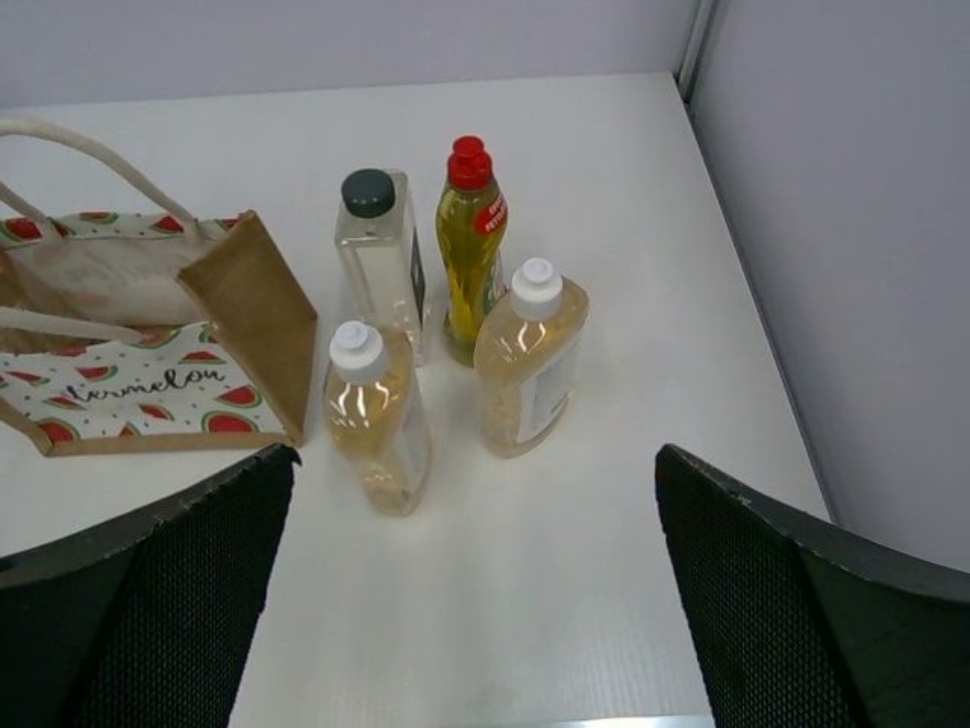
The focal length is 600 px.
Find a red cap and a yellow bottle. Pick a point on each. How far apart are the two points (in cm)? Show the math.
Red cap: pixel (470, 163), depth ~ 37.6 cm
Yellow bottle: pixel (531, 334), depth ~ 36.3 cm
Gap in the image plane ~ 11.6 cm
Depth gap = 37.6 - 36.3 = 1.3 cm
Straight-line distance = sqrt(gap in the image plane**2 + depth gap**2) = sqrt(11.6**2 + 1.3**2) = 11.7 cm
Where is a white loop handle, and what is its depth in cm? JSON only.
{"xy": [96, 150], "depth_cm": 34.0}
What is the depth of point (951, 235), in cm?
36.1
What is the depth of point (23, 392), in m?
0.423
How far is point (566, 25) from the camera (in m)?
0.696
